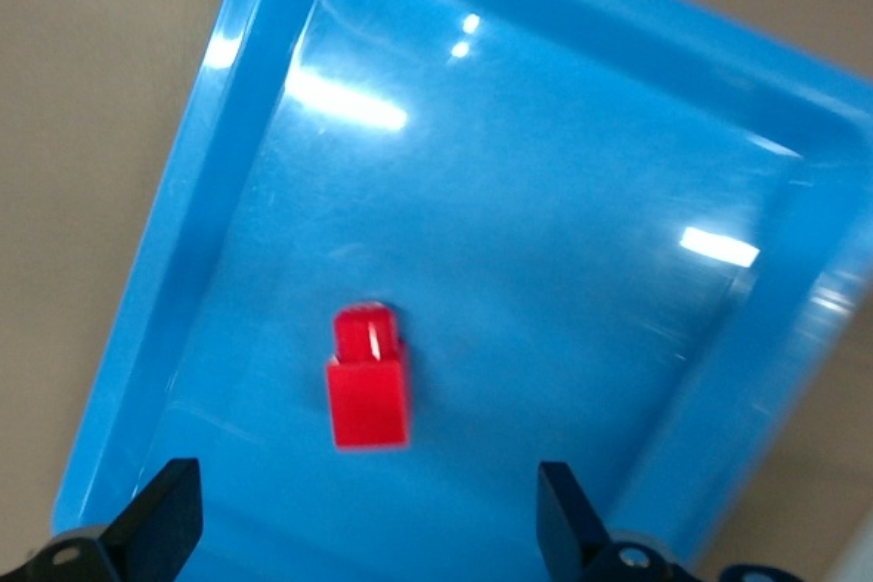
[request] What depth does the camera see the red block at?
[reply] Along the camera's viewing axis, the red block is 0.228 m out.
[request] Robot, is the blue tray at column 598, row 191 under 0.38 m from your finger tips? Write 1 for yes and 0 for no.
[reply] 1
[request] Give the up/down error between the gripper's forward axis and the red block, measured in the wrist camera view.
[reply] According to the wrist camera, the red block sits relative to the claw's center line at 0.022 m up.
[request] how much do we shift the wrist sideways to center the fingers on the red block
[reply] The sideways correction needed to align the end effector with the red block is 0.004 m left.
